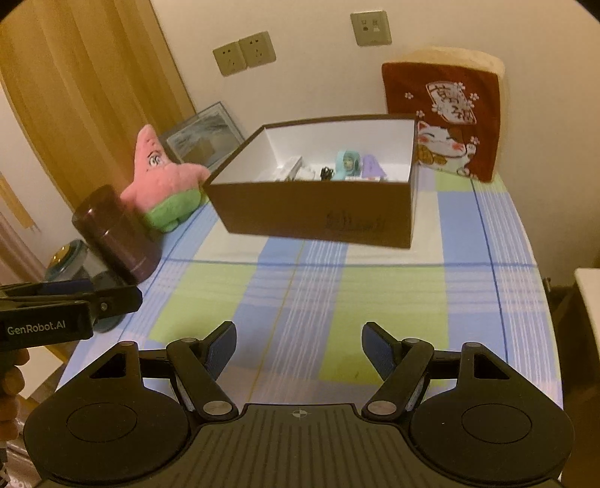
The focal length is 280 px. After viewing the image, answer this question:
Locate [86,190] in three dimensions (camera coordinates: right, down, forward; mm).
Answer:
(-445, -146, 454)

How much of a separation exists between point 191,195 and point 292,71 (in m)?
0.41

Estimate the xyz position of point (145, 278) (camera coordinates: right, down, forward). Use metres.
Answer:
(-0.315, 0.038, 0.518)

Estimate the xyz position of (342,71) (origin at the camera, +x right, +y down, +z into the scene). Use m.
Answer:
(0.110, -0.466, 0.580)

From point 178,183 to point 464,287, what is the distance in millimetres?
570

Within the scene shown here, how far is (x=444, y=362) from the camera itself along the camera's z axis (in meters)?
0.08

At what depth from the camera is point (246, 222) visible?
19.31 inches

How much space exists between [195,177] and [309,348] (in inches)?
18.90

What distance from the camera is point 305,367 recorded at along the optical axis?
319mm

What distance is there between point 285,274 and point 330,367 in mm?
168

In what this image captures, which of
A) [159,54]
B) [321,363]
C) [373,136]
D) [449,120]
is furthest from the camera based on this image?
[159,54]

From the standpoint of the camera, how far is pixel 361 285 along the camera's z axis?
1.246 ft

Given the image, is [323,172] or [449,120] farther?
[323,172]

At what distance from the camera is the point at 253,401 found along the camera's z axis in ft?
0.99

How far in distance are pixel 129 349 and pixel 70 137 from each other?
23.17 inches

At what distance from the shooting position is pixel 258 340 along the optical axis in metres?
0.36

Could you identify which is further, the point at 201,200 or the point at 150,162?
the point at 201,200

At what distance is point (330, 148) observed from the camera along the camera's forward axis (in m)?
0.58

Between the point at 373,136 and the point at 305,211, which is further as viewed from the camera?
the point at 373,136

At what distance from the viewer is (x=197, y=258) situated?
518 millimetres

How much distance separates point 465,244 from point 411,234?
0.09 m

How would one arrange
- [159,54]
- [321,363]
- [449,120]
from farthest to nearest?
[159,54]
[449,120]
[321,363]

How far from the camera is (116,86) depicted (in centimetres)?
47.0
